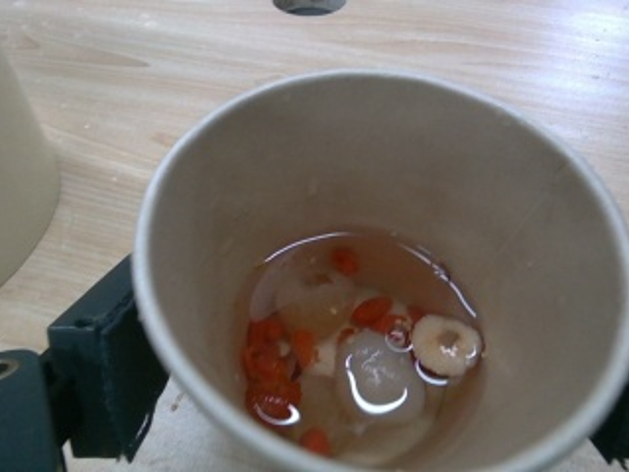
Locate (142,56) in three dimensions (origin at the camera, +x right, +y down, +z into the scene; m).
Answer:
(-0.098, -0.102, 0.241)

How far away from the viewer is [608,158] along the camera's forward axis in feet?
0.636

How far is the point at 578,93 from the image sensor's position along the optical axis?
8.78 inches

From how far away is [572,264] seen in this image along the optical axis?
77 millimetres

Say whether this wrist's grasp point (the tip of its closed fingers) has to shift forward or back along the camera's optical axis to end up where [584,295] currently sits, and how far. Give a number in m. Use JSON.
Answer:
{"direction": "back", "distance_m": 0.040}

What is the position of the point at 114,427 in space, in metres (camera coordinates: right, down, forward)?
(-0.031, 0.029, 0.065)

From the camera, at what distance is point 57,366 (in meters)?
0.063

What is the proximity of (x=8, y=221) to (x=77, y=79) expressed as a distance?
0.115 meters

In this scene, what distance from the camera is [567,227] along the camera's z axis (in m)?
0.079

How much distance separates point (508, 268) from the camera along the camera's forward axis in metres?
0.094

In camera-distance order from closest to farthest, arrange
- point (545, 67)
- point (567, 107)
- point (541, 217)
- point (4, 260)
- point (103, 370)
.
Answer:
1. point (103, 370)
2. point (541, 217)
3. point (4, 260)
4. point (567, 107)
5. point (545, 67)

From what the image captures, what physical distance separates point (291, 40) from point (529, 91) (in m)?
0.136

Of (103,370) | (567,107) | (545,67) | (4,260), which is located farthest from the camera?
(545,67)

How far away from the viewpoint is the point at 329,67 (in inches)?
9.27

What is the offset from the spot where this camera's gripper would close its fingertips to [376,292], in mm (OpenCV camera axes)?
(10, 10, 16)

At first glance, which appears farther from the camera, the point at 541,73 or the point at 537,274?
the point at 541,73

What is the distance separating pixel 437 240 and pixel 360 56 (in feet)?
0.542

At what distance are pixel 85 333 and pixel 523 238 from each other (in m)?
0.083

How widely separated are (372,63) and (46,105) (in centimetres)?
17.3

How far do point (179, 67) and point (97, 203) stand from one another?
10.1 cm

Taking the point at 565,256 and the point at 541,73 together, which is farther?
the point at 541,73

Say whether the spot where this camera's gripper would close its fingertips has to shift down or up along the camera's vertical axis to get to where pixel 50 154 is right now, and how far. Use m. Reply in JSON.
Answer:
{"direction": "up", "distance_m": 0.041}

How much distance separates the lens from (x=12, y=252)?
151 mm

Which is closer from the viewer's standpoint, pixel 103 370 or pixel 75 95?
pixel 103 370

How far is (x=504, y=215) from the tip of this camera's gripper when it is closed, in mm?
40

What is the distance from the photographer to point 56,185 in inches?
6.91

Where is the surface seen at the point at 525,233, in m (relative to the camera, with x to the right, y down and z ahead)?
(0.044, -0.001, 0.089)
